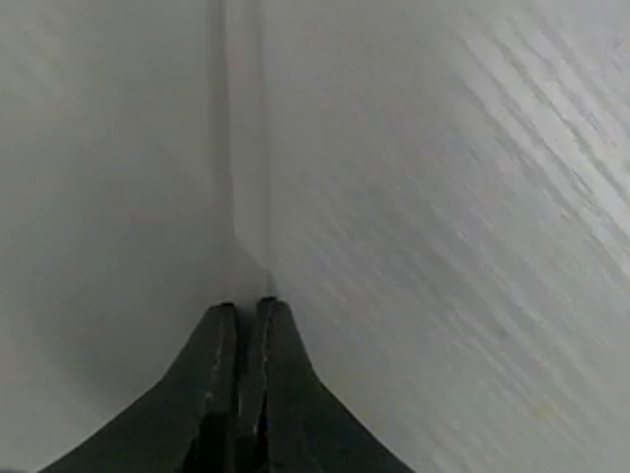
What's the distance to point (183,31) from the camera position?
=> 13.4 centimetres
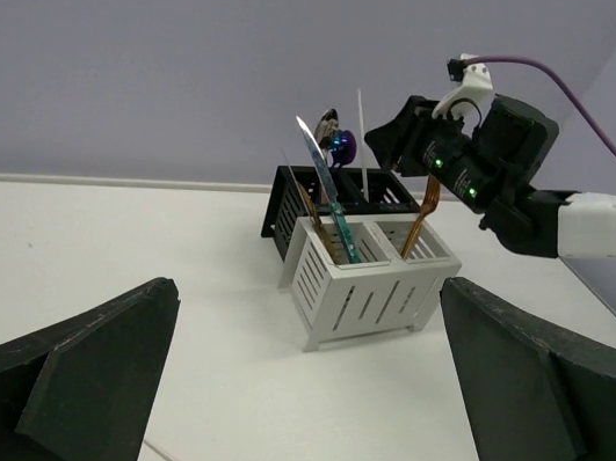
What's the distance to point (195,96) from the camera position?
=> 69.4 centimetres
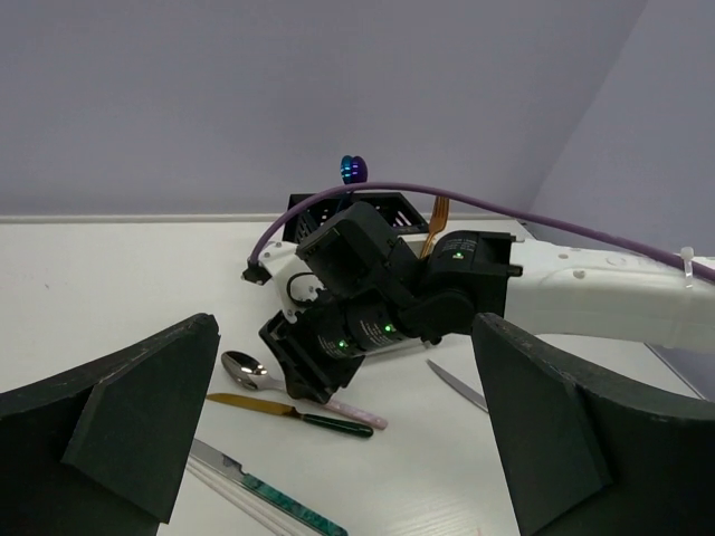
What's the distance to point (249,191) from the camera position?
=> 76.0 centimetres
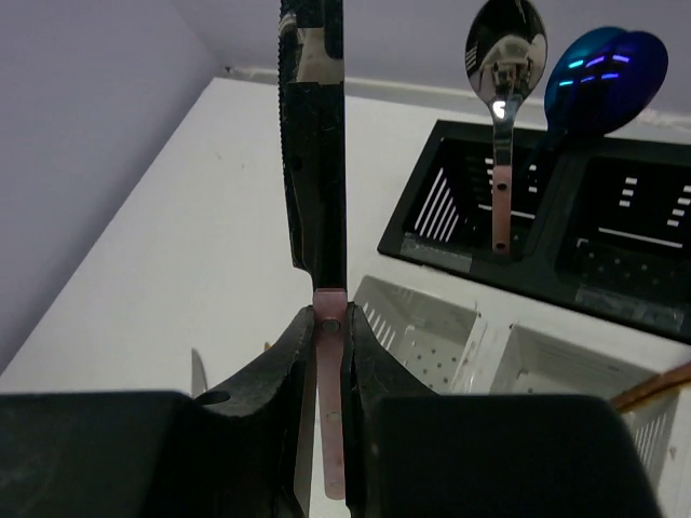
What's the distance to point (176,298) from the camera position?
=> 50.1 centimetres
